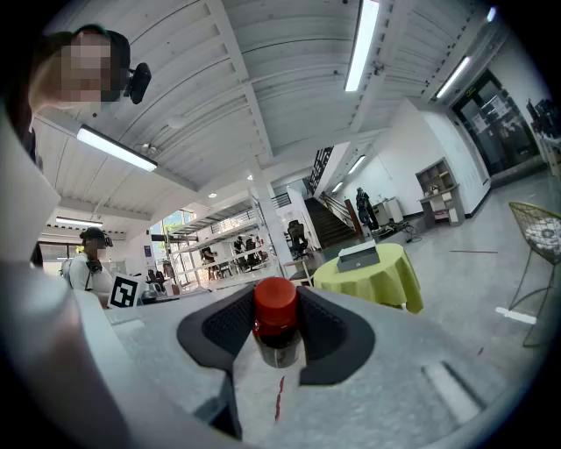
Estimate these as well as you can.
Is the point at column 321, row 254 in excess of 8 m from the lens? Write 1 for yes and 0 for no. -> 0
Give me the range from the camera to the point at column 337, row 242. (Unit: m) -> 4.30 m
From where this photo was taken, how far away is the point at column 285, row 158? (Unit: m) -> 2.72 m
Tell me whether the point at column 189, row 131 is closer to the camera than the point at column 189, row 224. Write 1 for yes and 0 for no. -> 1
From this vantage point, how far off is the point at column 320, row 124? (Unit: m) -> 2.27 m
